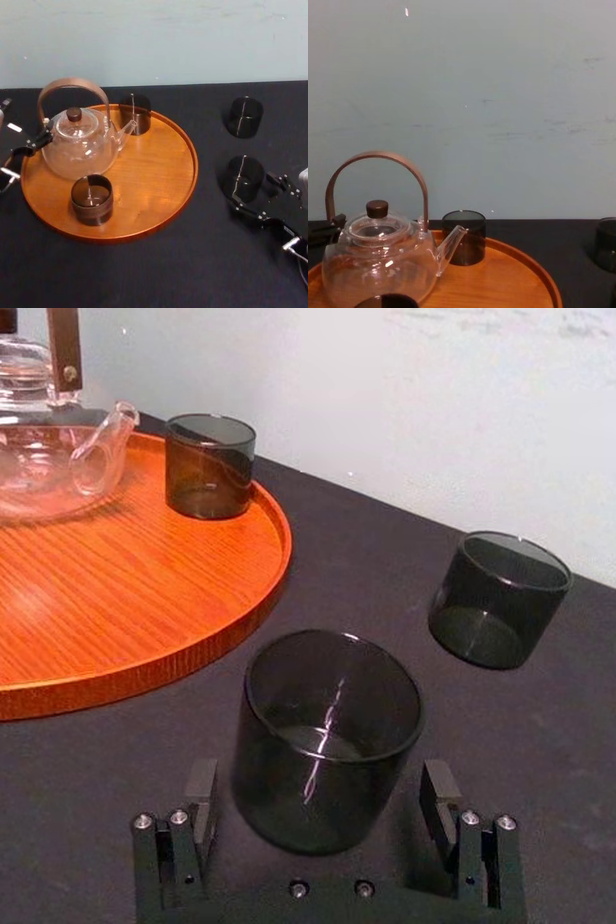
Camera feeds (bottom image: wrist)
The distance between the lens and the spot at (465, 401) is 43 cm.
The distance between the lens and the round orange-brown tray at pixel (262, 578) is 33 cm.
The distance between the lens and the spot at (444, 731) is 25 cm.
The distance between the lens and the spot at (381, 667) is 21 cm.
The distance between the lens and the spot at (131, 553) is 33 cm.
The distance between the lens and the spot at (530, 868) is 20 cm.
